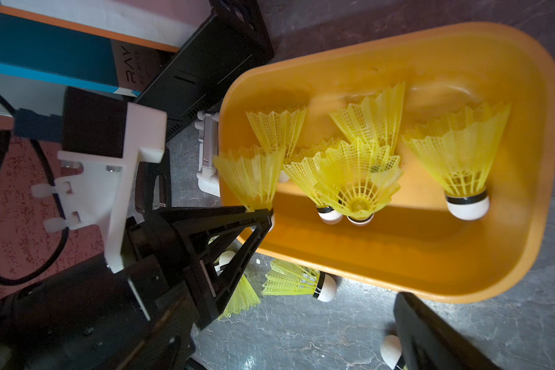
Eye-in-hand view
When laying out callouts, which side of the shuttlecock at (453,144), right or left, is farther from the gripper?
right
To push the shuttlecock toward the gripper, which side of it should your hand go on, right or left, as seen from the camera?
right
